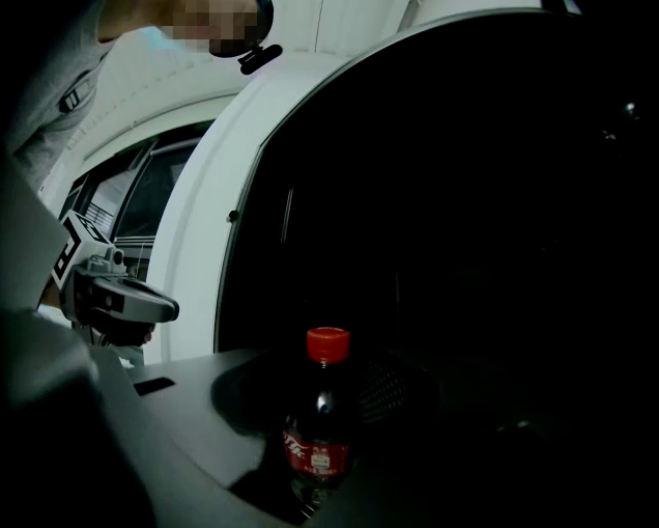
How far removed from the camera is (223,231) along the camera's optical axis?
401 mm

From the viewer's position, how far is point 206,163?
0.438 m

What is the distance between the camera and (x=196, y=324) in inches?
13.07

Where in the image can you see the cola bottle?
(317,455)

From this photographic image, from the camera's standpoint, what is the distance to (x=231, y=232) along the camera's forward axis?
0.113 meters

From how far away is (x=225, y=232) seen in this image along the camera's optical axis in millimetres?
402

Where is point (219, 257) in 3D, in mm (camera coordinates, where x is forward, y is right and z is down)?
(383, -307, -16)

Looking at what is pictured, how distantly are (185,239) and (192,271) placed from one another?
0.111m

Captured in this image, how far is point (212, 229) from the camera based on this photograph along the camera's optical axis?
39.8cm

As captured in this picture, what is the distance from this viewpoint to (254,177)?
0.391 ft

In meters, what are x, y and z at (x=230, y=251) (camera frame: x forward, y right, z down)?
(0.106, -0.074, -0.009)

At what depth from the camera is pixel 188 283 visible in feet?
1.159
